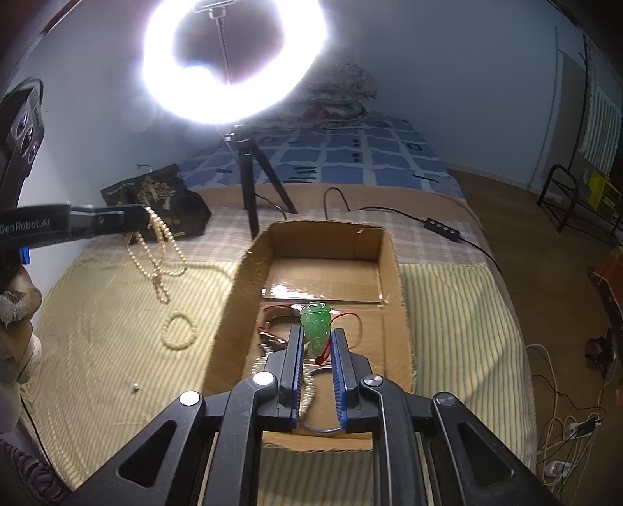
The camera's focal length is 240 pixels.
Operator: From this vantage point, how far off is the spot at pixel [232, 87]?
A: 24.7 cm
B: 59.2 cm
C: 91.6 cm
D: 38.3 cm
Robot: A
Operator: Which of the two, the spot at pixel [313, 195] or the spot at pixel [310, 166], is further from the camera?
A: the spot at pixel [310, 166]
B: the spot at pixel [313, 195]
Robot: A
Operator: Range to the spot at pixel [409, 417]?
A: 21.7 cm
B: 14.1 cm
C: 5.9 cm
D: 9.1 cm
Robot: C
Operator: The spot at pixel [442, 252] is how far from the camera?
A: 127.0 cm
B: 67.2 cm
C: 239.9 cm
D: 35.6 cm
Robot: D
